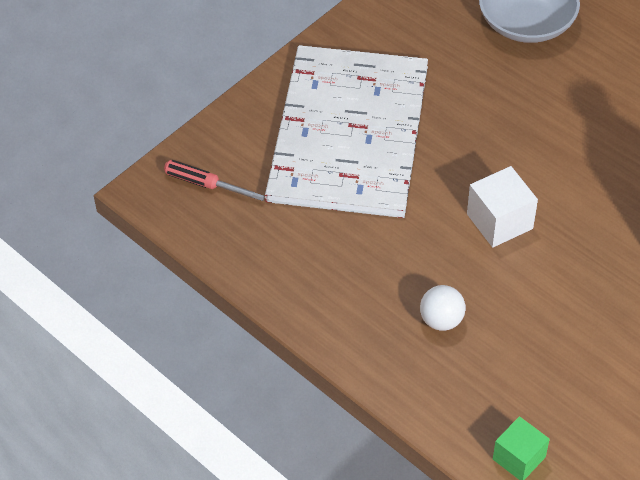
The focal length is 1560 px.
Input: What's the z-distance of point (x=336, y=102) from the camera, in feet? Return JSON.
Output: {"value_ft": 5.0}
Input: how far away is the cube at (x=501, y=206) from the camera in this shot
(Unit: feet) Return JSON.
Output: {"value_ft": 4.6}
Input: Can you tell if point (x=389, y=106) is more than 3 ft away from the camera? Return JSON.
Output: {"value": true}
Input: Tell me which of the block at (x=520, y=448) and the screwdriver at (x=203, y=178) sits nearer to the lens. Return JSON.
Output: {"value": "block"}
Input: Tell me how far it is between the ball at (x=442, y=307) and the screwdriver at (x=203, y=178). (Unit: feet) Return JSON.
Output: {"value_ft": 0.9}
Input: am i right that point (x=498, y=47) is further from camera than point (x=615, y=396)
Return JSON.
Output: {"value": true}
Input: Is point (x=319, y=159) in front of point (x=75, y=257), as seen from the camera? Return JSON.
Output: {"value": true}
